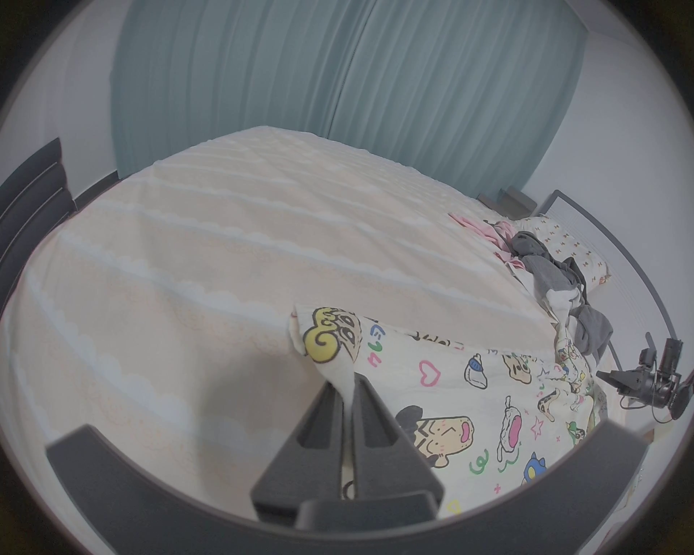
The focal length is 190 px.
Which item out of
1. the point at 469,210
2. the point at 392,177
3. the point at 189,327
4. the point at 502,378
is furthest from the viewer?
the point at 469,210

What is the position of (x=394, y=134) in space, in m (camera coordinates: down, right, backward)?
(-0.859, 0.292, -0.938)

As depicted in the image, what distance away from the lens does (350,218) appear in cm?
24.9

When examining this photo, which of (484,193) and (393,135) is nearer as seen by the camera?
(393,135)

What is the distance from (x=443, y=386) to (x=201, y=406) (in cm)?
14.9

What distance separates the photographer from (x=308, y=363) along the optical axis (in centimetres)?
10.9

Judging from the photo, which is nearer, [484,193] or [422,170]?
[422,170]

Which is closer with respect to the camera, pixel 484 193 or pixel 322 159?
pixel 322 159

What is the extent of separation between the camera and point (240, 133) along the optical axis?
52.3 cm

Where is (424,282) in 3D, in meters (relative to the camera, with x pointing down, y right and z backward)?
(0.005, 0.090, -0.203)

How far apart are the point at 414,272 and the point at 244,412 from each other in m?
0.203

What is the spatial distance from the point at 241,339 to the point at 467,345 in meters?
0.177

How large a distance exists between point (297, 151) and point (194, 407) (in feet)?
1.797

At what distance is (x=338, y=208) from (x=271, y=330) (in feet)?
0.654

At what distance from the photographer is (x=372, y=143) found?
3.200 feet

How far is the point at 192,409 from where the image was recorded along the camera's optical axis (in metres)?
0.068

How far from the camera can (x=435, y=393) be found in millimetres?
106

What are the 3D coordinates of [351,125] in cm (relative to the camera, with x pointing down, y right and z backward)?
(-86.9, 3.3, -89.1)

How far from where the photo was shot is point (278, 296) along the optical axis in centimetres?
13.6

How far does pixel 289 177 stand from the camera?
0.295 m

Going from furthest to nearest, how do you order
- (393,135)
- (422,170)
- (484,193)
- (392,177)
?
(484,193) > (422,170) > (393,135) > (392,177)

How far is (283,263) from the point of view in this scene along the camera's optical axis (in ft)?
0.523

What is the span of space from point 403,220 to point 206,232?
0.926ft
